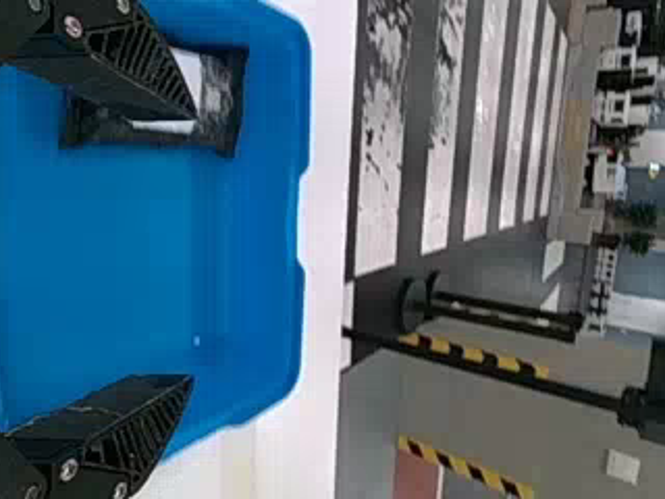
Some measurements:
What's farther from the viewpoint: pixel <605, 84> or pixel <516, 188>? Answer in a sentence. Of pixel <605, 84> and pixel <516, 188>, the one farther from the camera is pixel <605, 84>.
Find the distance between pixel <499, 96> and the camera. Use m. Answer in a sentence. The distance from the camera to pixel <499, 96> is 3.47 m.
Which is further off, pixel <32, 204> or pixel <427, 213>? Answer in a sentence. Of the pair pixel <32, 204> and pixel <427, 213>, the one farther out is pixel <427, 213>.
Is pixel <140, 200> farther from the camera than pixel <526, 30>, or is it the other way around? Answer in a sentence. Comparing pixel <526, 30> and pixel <140, 200>, the more distant object is pixel <526, 30>.
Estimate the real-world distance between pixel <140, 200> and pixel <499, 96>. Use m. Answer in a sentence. Pixel <140, 200> and pixel <499, 96> sit about 3.64 m from each other.
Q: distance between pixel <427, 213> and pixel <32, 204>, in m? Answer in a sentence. Pixel <427, 213> and pixel <32, 204> sit about 2.48 m from each other.
